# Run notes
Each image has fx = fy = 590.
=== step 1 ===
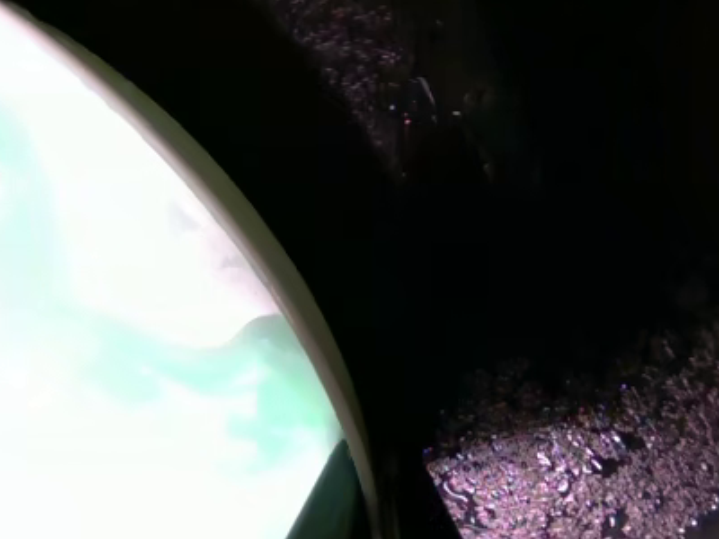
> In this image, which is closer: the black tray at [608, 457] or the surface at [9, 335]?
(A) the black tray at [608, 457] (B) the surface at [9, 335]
A
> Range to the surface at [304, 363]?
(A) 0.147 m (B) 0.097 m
B
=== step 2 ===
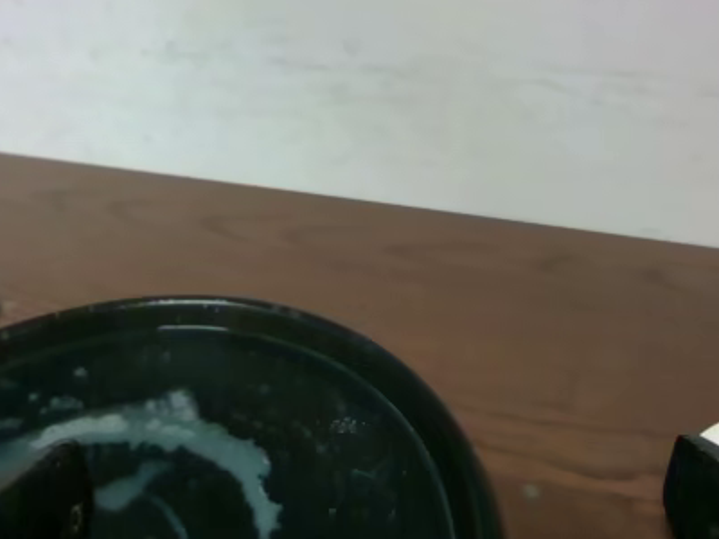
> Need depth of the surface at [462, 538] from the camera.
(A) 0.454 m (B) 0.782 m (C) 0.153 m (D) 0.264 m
D
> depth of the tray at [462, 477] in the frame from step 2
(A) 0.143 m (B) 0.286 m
B
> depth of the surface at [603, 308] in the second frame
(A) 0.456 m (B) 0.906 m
A
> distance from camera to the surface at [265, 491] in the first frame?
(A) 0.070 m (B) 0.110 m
B
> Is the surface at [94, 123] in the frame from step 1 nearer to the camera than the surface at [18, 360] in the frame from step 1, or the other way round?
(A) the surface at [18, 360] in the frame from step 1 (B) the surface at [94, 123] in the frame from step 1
B
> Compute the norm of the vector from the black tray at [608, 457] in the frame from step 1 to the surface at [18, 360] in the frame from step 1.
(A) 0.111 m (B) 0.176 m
A
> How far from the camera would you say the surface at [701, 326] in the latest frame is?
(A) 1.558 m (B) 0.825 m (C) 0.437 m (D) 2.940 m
C
